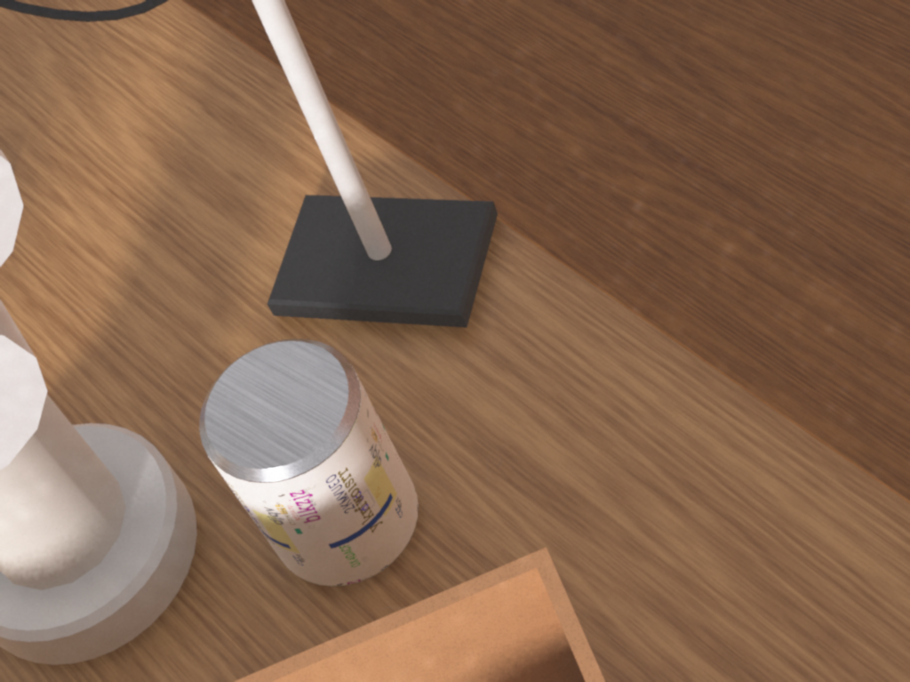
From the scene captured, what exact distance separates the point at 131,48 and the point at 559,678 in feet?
1.754

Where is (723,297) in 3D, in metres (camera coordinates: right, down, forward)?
(0.285, -0.047, 1.715)

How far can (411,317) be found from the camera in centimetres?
84.6

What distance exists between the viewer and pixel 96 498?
0.757 metres

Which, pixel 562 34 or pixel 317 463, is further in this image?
pixel 562 34

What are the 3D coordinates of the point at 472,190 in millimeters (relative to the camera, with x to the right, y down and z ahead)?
(20, -175, 1882)

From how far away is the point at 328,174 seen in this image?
93.0 cm

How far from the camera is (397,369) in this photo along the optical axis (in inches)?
33.06

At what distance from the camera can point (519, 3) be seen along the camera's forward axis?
2.041 meters

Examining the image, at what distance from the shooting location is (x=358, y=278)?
2.825ft

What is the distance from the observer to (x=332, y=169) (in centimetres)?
80.6

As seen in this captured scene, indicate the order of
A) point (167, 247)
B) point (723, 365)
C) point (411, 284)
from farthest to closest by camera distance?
point (723, 365)
point (167, 247)
point (411, 284)

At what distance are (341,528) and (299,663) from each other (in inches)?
4.56

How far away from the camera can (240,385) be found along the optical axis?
2.352 feet

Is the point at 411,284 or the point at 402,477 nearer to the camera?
the point at 402,477

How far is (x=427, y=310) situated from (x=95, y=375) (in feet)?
0.629

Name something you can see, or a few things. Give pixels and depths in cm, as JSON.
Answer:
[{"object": "can", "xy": [310, 461], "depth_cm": 68.8}]

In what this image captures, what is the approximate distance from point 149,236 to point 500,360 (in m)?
0.238
